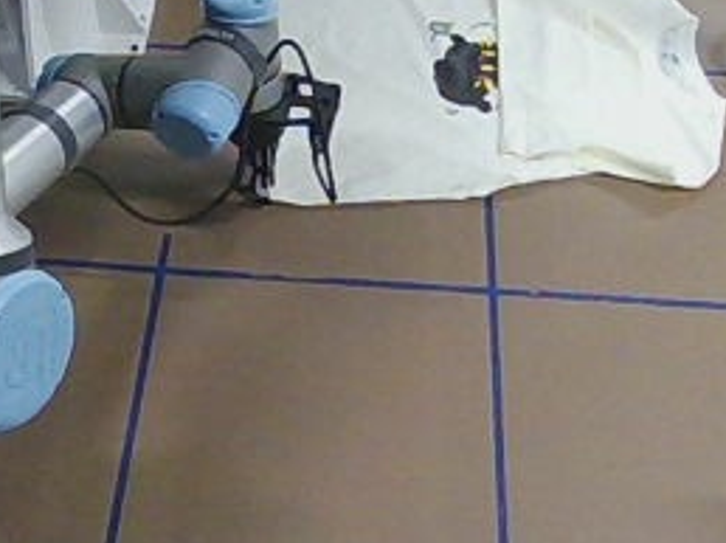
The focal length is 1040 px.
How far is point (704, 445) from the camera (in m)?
1.118
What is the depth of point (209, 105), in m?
0.977
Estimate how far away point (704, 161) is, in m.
1.350
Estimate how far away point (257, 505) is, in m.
1.076
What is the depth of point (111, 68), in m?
1.027
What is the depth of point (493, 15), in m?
1.506
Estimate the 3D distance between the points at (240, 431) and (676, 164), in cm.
66.5
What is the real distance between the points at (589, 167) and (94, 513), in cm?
75.5
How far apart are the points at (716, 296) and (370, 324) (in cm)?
41.3
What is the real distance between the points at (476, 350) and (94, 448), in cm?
44.2
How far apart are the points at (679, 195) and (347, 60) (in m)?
0.484
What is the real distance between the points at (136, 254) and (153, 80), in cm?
30.8
